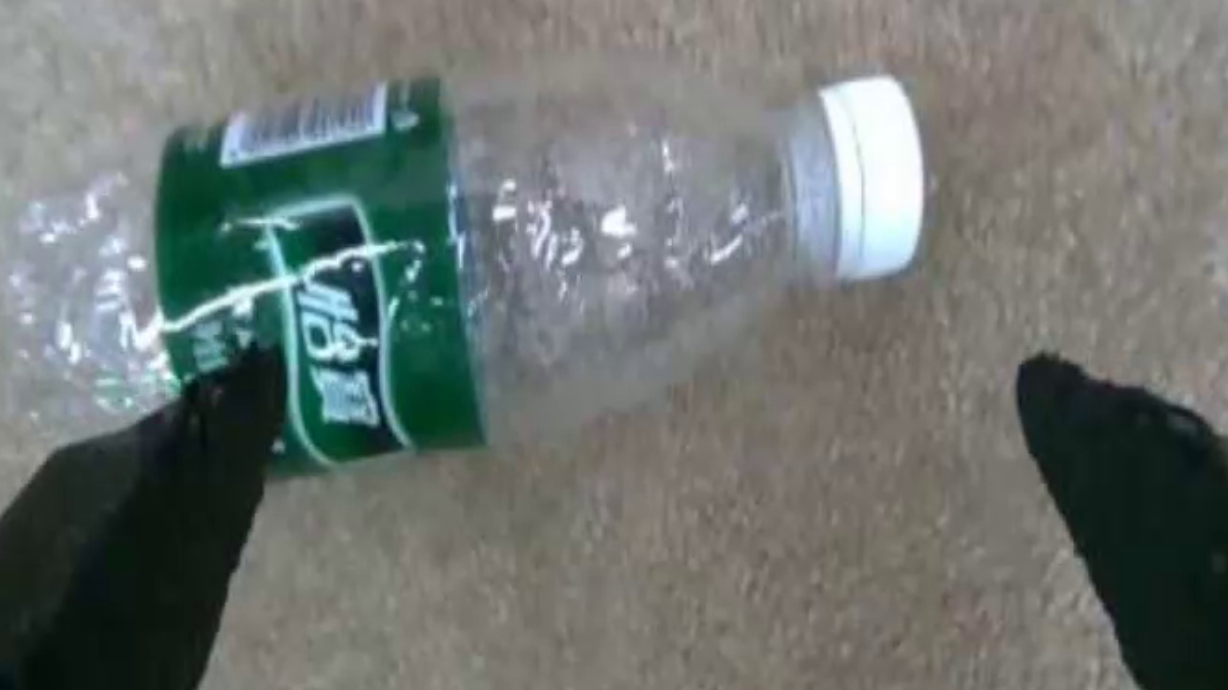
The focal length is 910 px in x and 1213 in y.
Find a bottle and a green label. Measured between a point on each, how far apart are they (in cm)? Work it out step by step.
Bottle: at (480, 261), depth ~ 16.7 cm
Green label: at (306, 214), depth ~ 16.2 cm
Gap in the image plane ~ 3.1 cm
Depth gap = 16.7 - 16.2 = 0.5 cm
Total distance = sqrt(gap in the image plane**2 + depth gap**2) = sqrt(3.1**2 + 0.5**2) = 3.1 cm
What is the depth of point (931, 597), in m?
0.215
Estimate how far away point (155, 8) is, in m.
0.222
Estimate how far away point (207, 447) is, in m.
0.104
